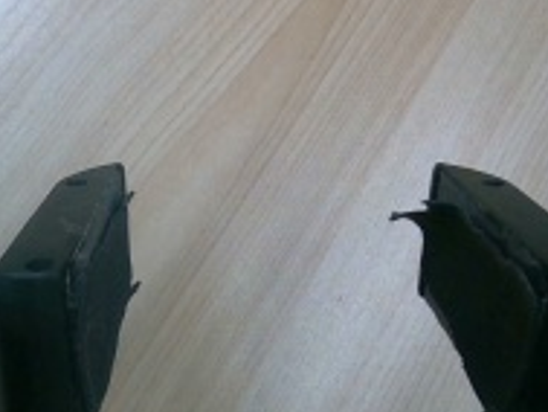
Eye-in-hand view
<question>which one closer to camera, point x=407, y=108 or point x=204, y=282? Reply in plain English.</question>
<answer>It looks like point x=204, y=282 is nearer.</answer>
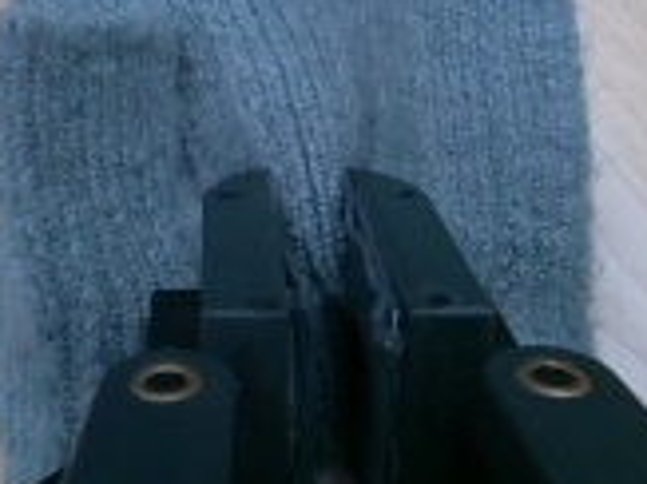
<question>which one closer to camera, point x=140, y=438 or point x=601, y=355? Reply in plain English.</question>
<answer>It looks like point x=140, y=438 is nearer.</answer>
